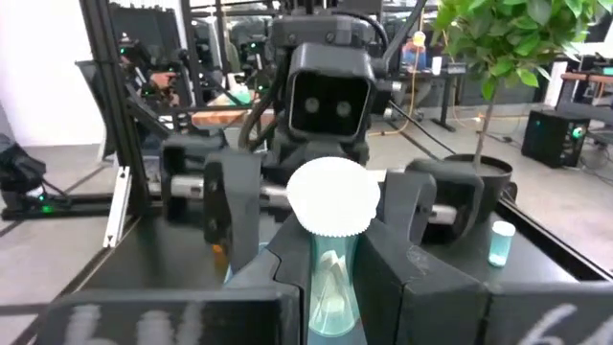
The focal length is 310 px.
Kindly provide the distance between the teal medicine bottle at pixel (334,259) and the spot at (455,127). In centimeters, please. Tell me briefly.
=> Best guess: 454.1 centimeters.
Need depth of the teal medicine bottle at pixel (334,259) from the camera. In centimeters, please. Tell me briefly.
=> 8.7 centimeters, roughly.
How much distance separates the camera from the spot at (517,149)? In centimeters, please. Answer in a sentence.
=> The depth is 336.7 centimeters.
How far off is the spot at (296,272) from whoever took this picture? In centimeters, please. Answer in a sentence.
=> The depth is 6.3 centimeters.
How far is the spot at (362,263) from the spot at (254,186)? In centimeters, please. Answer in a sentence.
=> I get 8.0 centimeters.
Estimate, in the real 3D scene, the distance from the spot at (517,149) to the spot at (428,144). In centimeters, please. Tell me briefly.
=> Roughly 93.9 centimeters.
